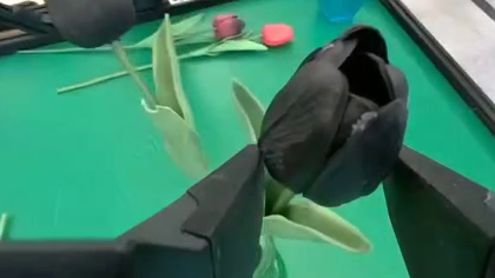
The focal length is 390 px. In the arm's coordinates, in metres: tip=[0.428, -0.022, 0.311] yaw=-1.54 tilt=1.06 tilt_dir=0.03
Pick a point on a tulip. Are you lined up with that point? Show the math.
Tulip: pixel (335, 120)
Going straight down, the gripper lands at: (320, 161)
Gap right in the image ≈ 0.001 m
Gap up in the image ≈ -0.001 m
Image right, in the arm's axes = (cos(yaw), sin(yaw)) = (cos(-1.54), sin(-1.54)) = (0.031, -1.000)
Image up, in the arm's axes = (-sin(yaw), cos(yaw)) = (1.000, 0.031)
Move = gap right × image right + gap up × image up = 0.001 × (0.031, -1.000) + (-0.001) × (1.000, 0.031) = (-0.001, -0.001) m
Target = tip + move = (0.428, -0.022) + (-0.001, -0.001) = (0.427, -0.023) m
Length of the move = √((-0.001)² + (-0.001)²) = 0.001 m
Lined up (within 0.02 m)? 0.001 < 0.02, so yes
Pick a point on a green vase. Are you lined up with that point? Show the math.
Green vase: pixel (269, 276)
Going straight down, the gripper lands at: (320, 161)
Gap right in the image ≈ -0.021 m
Gap up in the image ≈ 0.030 m, after correcting for the viewing angle (in raw pixels, the point is below the landing spot)
Image right, in the arm's axes = (cos(yaw), sin(yaw)) = (cos(-1.54), sin(-1.54)) = (0.031, -1.000)
Image up, in the arm's axes = (-sin(yaw), cos(yaw)) = (1.000, 0.031)
Move = gap right × image right + gap up × image up = -0.021 × (0.031, -1.000) + 0.030 × (1.000, 0.031) = (0.029, 0.022) m
Target = tip + move = (0.428, -0.022) + (0.029, 0.022) = (0.457, 0.000) m
Length of the move = √(0.029² + 0.022²) = 0.036 m
Lined up (within 0.02 m)? 0.036 ≥ 0.02, so no
